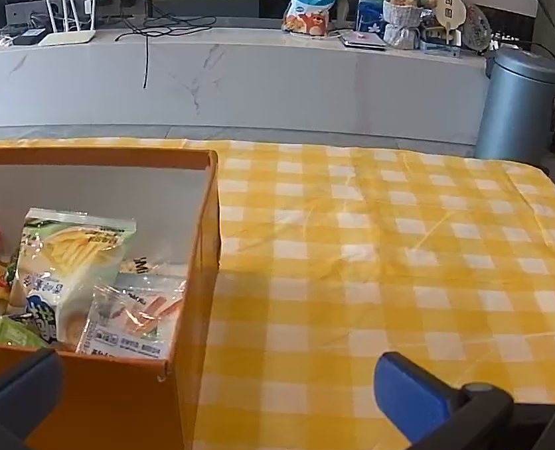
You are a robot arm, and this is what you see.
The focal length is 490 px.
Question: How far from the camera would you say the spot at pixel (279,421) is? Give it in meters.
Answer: 0.298 meters from the camera.

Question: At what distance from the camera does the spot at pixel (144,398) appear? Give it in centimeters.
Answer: Somewhere near 20.4 centimeters.

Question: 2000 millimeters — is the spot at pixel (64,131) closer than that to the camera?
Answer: Yes.

